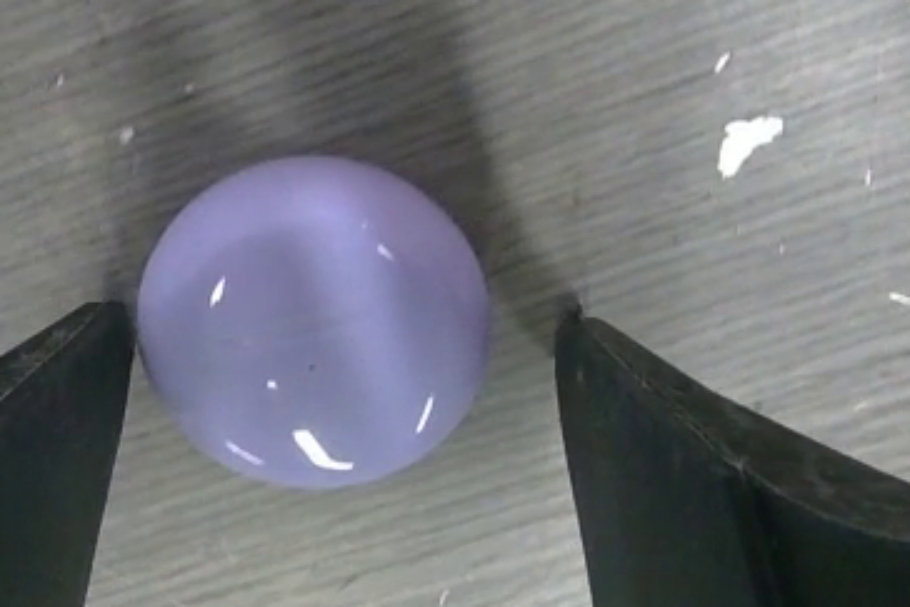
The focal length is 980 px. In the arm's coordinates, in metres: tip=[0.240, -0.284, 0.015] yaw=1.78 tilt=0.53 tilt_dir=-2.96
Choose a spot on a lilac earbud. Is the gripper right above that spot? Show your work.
Lilac earbud: at (311, 303)
Where the gripper would land: (338, 329)
Gap right in the picture ≈ -0.003 m
Gap up in the picture ≈ 0.013 m
Picture right, in the arm's axes = (cos(yaw), sin(yaw)) = (cos(1.78), sin(1.78)) = (-0.208, 0.978)
Picture up, in the arm's axes = (-sin(yaw), cos(yaw)) = (-0.978, -0.208)
Move = gap right * picture right + gap up * picture up = -0.003 * (-0.208, 0.978) + 0.013 * (-0.978, -0.208) = (-0.012, -0.006) m
Target = tip + move = (0.240, -0.284) + (-0.012, -0.006) = (0.228, -0.290) m
Distance to move = sqrt((-0.012)^2 + (-0.006)^2) = 0.013 m
Lined up (within 0.02 m)? 0.013 < 0.02, so yes
